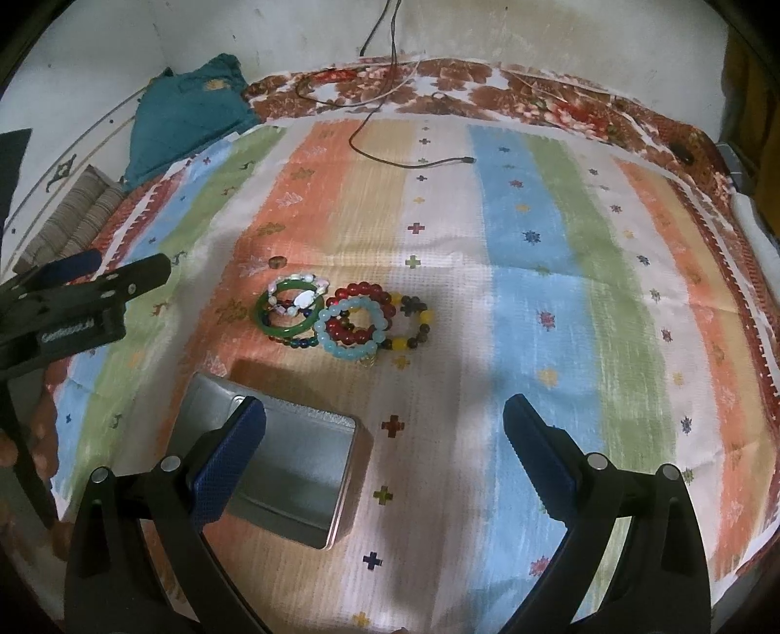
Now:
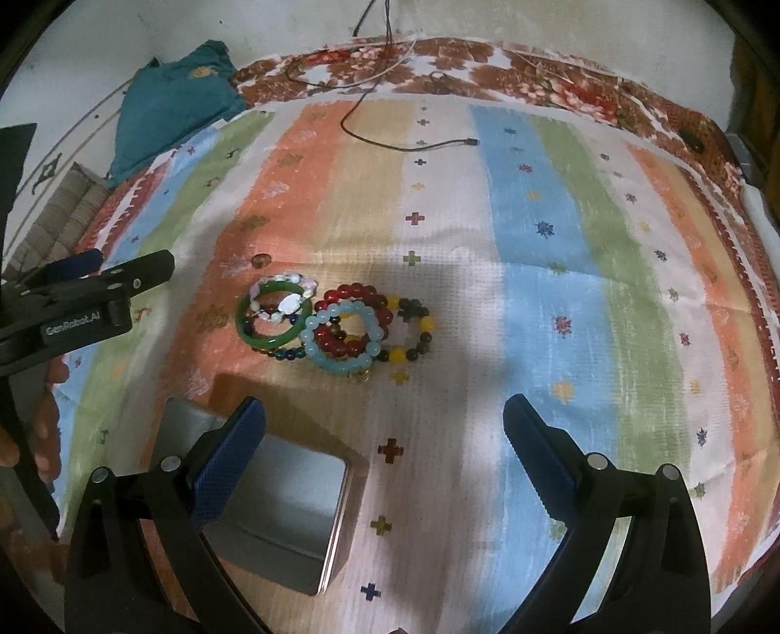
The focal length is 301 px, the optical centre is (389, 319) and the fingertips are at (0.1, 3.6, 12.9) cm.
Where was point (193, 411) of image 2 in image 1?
[215, 390]
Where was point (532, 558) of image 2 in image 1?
[524, 530]
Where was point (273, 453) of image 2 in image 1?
[285, 429]
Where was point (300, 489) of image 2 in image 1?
[308, 463]
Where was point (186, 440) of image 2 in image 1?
[205, 418]
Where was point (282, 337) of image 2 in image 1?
[297, 328]
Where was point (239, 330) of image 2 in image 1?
[257, 322]
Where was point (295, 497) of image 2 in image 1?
[303, 470]
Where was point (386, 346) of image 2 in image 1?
[389, 336]
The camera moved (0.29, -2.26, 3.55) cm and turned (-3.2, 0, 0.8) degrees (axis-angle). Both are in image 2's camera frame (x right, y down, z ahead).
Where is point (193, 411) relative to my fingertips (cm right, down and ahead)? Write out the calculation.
In image 1: (215, 390)
Lens distortion: too large to triangulate
Depth by eye: about 16.1 cm
Right of the camera: about -13.0 cm
Down from the camera: about 6.1 cm
From the fingertips = (right, down, depth) - fingertips = (-13.0, 6.1, 16.1) - (0.1, 3.6, 12.9) = (-13.1, 2.5, 3.2) cm
Would closing now pinch that exact spot? no
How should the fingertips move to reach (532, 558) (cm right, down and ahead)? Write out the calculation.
In image 1: (524, 530)
Lens distortion: too large to triangulate
Depth by eye: about 15.1 cm
Right of the camera: about 10.7 cm
Down from the camera: about 17.9 cm
From the fingertips = (right, down, depth) - fingertips = (10.7, 17.9, 15.1) - (0.1, 3.6, 12.9) = (10.6, 14.3, 2.2) cm
Would closing now pinch that exact spot? no
